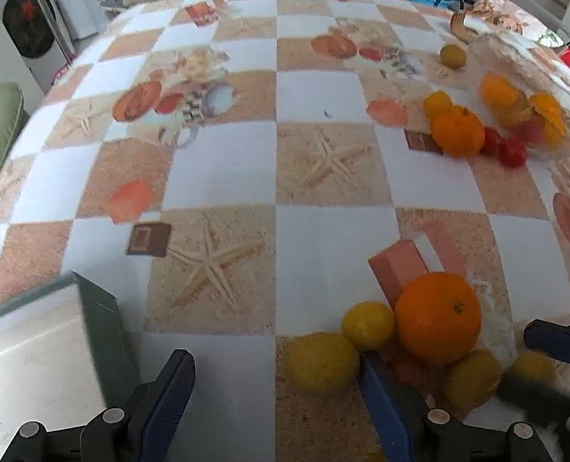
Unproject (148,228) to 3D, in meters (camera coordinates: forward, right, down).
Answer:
(0.153, -0.072, -0.003)

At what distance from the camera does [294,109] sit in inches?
7.67

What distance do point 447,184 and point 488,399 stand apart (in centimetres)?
12.1

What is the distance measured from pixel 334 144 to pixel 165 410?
0.161m

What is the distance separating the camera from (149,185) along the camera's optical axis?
0.166 m

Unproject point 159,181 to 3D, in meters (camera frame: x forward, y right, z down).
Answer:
(0.167, -0.072, -0.031)

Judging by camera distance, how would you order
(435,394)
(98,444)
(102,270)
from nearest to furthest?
(98,444) → (435,394) → (102,270)

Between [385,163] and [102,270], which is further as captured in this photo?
[385,163]

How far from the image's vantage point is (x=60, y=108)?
211 millimetres

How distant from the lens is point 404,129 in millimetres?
187

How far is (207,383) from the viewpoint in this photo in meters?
0.115

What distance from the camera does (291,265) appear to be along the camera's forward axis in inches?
5.55

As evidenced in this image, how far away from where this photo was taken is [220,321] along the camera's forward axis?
0.421 ft

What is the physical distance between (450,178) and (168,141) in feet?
0.581

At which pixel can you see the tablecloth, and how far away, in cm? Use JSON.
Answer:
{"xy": [322, 174], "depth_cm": 16.7}

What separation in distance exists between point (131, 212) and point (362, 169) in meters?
0.132

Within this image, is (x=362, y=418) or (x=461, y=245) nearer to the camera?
(x=362, y=418)

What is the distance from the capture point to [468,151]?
16.4 centimetres
